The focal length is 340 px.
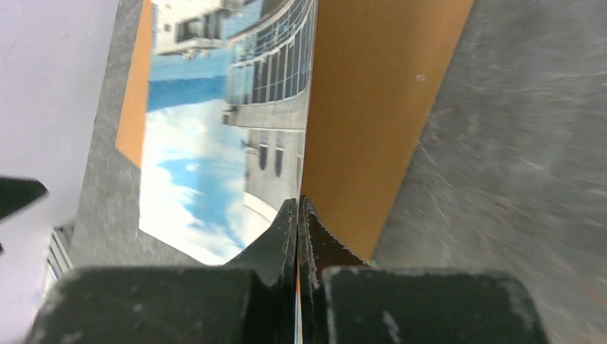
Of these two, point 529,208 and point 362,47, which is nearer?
point 529,208

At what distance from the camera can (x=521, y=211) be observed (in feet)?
0.578

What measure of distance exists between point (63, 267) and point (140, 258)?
0.979ft

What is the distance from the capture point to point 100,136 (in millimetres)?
509

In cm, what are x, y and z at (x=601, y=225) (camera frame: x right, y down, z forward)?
(13.9, 2.5, 15.7)

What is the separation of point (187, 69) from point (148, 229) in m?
0.203

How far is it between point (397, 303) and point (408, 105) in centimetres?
19.6

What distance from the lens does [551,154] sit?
16.8cm

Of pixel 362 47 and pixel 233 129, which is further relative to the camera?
pixel 233 129

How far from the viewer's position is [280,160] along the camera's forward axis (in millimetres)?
261

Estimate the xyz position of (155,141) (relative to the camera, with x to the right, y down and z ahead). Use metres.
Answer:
(-0.173, -0.036, 0.393)

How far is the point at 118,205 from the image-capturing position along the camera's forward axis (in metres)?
0.469

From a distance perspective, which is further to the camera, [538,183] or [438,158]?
[438,158]

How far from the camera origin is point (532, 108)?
173mm

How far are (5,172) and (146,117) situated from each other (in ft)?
1.108

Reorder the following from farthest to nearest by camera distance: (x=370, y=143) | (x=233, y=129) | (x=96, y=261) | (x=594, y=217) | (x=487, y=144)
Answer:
(x=96, y=261) → (x=233, y=129) → (x=370, y=143) → (x=487, y=144) → (x=594, y=217)

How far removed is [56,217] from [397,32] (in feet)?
2.323

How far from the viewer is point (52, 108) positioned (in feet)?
1.791

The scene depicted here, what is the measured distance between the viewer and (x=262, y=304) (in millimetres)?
44

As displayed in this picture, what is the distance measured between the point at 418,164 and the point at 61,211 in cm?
69.6

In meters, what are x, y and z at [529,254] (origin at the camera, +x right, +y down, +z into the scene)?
(0.117, 0.043, 0.174)

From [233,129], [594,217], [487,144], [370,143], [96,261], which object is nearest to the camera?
[594,217]

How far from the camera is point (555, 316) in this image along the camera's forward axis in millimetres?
168
